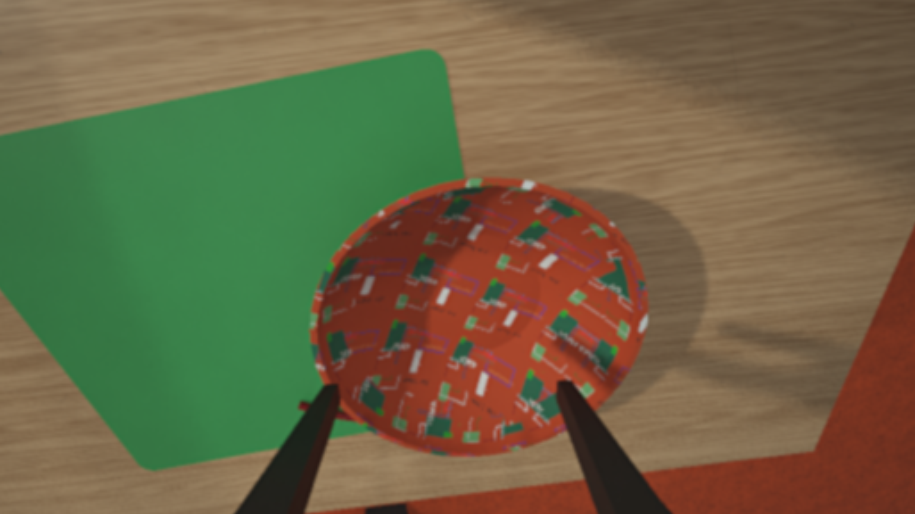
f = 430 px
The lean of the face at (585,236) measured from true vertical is 40 deg.
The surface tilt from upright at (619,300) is 34 deg.
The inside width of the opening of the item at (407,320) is 19 cm.
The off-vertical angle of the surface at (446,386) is 51 deg.
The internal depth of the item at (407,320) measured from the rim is 5 cm.
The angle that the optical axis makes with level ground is 64 deg.
